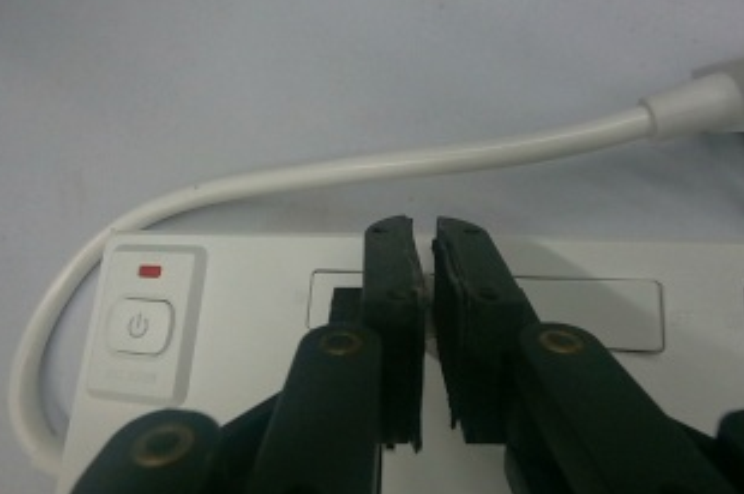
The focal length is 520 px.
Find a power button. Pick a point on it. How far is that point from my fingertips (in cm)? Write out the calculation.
Where the fingertips would meet: at (417, 260), depth ~ 11.2 cm
Power button: at (138, 317), depth ~ 13.1 cm
Ahead = object depth - fingertip depth = 13.1 - 11.2 = 1.9 cm
Right of the fingertips ~ -6.9 cm
Down from the fingertips ~ 1.6 cm
Straight-line distance = sqrt(ahead**2 + right**2 + down**2) = sqrt(1.9**2 + (-6.9)**2 + 1.6**2) = 7.3 cm
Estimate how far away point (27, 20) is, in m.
0.212
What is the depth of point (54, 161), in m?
0.188
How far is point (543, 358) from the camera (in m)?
0.066
